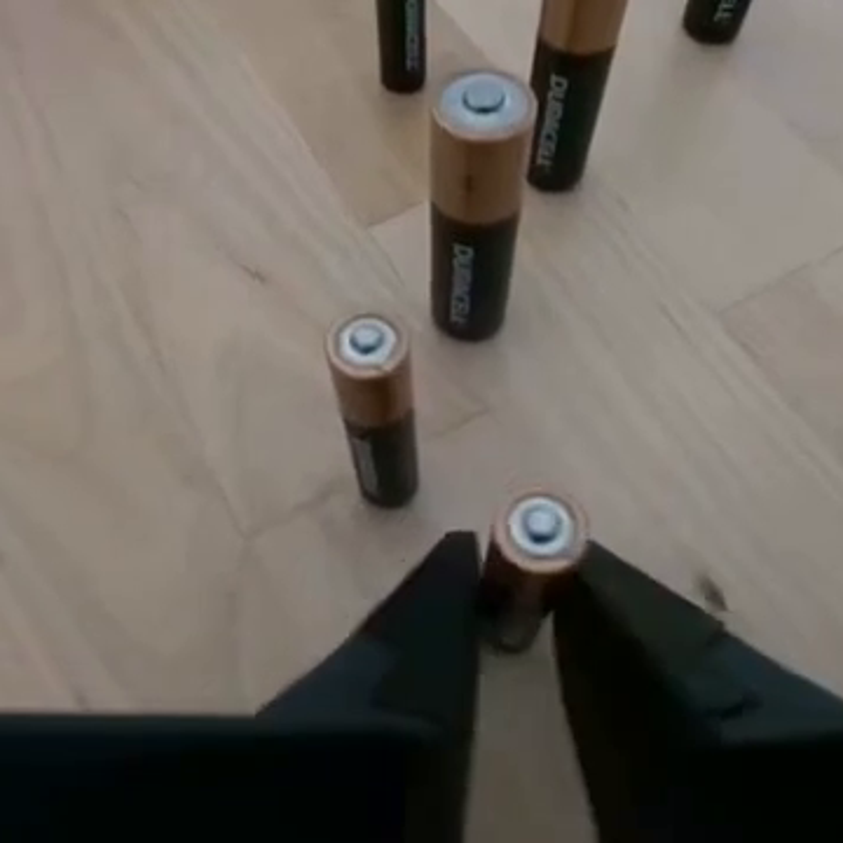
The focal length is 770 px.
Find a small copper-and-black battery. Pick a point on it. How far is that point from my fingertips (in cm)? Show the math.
Where the fingertips would meet: pixel (523, 559), depth ≈ 10.9 cm
Small copper-and-black battery: pixel (485, 104), depth ≈ 9.5 cm
Forward = object depth − fingertip depth = 9.5 − 10.9 = -1.4 cm
Right of the fingertips ≈ -0.6 cm
Down from the fingertips ≈ -5.9 cm
Straight-line distance = √(forward² + right² + down²) = √((-1.4)² + (-0.6)² + (-5.9)²) = 6.1 cm
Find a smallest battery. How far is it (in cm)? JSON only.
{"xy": [539, 530], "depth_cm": 8.3}
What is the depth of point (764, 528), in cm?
12.1
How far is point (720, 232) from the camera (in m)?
0.15
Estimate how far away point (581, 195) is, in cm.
15.2
